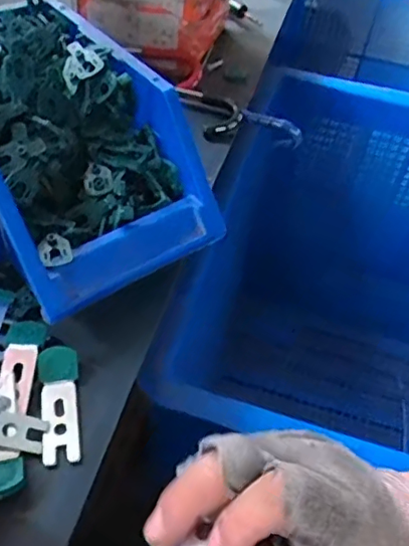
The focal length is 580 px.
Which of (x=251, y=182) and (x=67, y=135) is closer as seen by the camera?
(x=67, y=135)

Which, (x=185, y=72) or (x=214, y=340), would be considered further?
(x=214, y=340)

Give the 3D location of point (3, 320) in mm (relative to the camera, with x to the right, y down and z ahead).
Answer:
(-135, 32, 390)

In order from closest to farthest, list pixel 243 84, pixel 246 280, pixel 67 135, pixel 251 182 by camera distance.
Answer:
pixel 67 135
pixel 243 84
pixel 251 182
pixel 246 280

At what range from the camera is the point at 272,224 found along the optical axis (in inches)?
39.24

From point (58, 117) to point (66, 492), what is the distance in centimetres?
24.8

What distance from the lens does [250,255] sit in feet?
3.38

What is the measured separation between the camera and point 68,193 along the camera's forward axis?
41.7 cm

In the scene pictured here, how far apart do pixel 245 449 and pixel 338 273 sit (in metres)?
0.85

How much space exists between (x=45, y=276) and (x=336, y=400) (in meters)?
0.85

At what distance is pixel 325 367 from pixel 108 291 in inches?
31.98

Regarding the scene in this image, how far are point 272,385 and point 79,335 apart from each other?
745 mm

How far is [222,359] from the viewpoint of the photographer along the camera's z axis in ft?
3.50

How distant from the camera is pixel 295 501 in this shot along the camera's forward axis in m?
0.21

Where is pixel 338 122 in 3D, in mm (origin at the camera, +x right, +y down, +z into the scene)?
(195, -220, 844)

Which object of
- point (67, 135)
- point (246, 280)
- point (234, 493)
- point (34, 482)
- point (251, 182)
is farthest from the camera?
point (246, 280)

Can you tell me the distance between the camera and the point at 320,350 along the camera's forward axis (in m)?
1.12

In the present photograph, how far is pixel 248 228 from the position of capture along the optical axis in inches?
39.30

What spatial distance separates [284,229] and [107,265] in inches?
25.59

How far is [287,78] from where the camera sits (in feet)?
2.66

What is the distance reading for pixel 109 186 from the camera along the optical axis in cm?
41.7

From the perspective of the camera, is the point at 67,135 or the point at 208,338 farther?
the point at 208,338

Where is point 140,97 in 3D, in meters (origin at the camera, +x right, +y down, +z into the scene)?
(-0.048, -0.131, 0.431)
